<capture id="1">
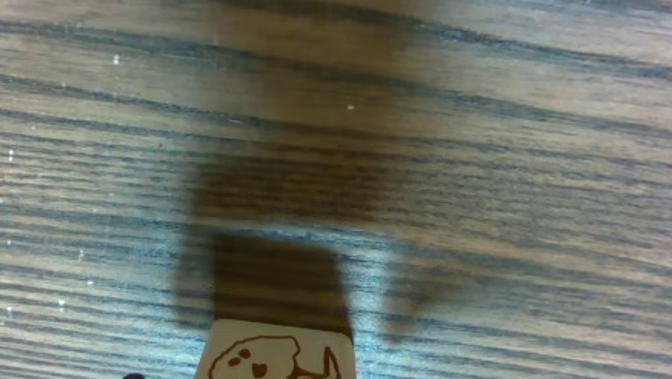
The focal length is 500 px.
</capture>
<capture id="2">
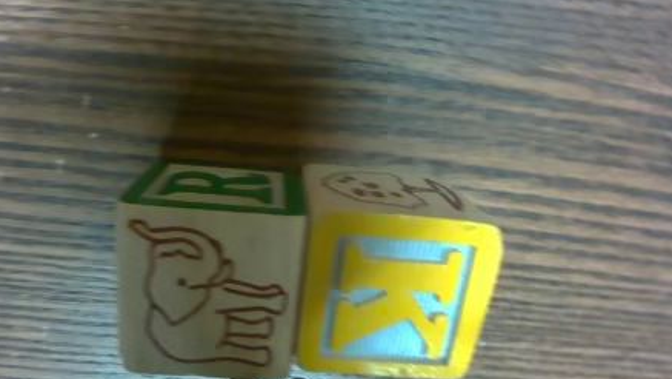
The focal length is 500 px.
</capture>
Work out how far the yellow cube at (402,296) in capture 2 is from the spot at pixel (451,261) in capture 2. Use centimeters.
1.0 cm
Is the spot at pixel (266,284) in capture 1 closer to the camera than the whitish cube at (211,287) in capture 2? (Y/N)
N
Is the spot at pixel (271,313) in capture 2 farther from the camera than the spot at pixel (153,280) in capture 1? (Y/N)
N
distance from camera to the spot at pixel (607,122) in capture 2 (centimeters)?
11.0 cm
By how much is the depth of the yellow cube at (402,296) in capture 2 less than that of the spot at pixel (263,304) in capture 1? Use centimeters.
2.2 cm
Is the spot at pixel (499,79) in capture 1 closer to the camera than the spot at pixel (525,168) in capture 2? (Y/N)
Y
